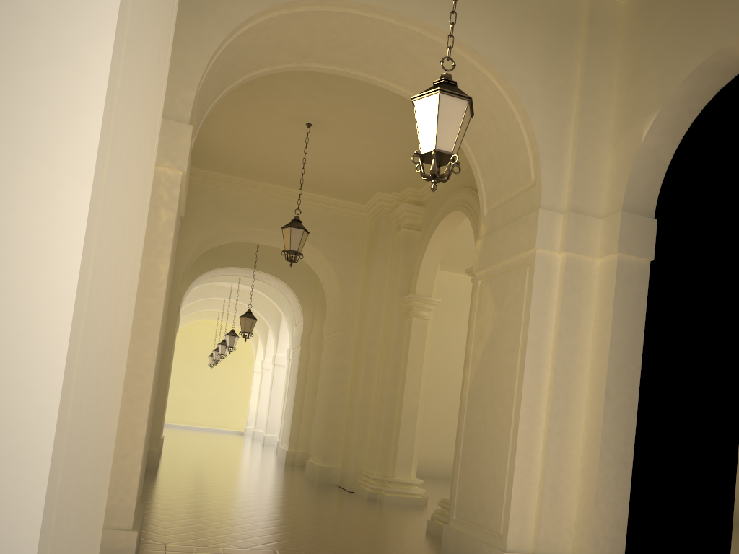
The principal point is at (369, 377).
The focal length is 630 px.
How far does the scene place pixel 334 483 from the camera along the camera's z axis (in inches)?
574

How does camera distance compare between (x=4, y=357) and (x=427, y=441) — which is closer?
(x=4, y=357)

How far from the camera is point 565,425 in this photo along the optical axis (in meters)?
6.56

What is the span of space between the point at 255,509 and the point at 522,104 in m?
6.79

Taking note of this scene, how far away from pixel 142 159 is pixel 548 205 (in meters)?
5.46

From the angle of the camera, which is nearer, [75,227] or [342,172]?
[75,227]

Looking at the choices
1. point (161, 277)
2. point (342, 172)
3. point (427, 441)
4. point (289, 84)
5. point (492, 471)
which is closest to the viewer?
point (161, 277)

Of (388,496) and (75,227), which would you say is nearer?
(75,227)

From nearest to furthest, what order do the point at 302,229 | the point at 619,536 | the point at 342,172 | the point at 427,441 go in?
the point at 619,536 < the point at 302,229 < the point at 342,172 < the point at 427,441

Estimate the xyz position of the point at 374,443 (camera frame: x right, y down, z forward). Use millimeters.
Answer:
(116, 1417, 13519)

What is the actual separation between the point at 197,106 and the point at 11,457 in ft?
19.0

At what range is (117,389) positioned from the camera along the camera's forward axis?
7.54 feet

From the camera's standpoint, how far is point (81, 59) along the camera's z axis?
3.92ft

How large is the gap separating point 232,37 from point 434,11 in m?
2.05

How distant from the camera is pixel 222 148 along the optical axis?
12551mm

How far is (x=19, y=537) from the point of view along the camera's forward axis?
114 cm

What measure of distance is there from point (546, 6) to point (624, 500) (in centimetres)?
529

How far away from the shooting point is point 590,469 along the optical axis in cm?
642

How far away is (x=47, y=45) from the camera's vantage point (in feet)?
3.87

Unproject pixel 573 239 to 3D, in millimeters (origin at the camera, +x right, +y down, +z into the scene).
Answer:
(2135, -1445, 6618)

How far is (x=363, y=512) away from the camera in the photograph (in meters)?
10.9

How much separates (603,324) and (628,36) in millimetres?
3142

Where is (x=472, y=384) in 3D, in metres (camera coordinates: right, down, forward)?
(1.25, 0.09, 7.66)
